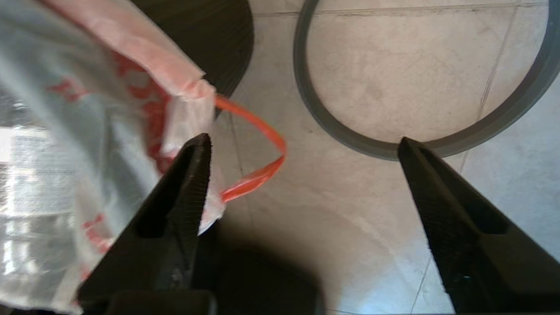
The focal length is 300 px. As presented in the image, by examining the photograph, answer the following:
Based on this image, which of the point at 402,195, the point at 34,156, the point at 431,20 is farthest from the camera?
the point at 402,195

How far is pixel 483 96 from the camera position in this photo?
1.034 ft

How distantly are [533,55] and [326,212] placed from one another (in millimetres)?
322

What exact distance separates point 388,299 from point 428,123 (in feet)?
1.326

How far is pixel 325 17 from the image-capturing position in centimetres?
30.1

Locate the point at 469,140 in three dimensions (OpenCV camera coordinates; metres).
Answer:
(0.224, -0.020, 0.346)

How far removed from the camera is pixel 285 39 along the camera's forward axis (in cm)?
32.3

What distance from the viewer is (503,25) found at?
0.891 ft

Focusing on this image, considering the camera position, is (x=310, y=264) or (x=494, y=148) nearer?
(x=494, y=148)

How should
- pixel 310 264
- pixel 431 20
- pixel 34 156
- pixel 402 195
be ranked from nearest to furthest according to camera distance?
1. pixel 34 156
2. pixel 431 20
3. pixel 402 195
4. pixel 310 264

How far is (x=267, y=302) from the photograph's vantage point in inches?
19.52

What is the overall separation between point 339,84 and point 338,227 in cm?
25.6

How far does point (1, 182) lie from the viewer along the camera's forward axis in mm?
185

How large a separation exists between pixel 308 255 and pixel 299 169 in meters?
0.211

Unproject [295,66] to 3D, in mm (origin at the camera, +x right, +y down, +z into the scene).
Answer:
(17, -101, 331)

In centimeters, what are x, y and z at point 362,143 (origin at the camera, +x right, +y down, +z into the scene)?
(10.5, -1.8, 37.7)

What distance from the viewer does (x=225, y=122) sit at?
1.529 ft

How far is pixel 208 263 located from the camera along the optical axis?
1.736 feet

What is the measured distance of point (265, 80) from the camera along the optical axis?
0.359 metres

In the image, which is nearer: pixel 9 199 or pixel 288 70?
pixel 9 199

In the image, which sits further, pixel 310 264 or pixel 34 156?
pixel 310 264
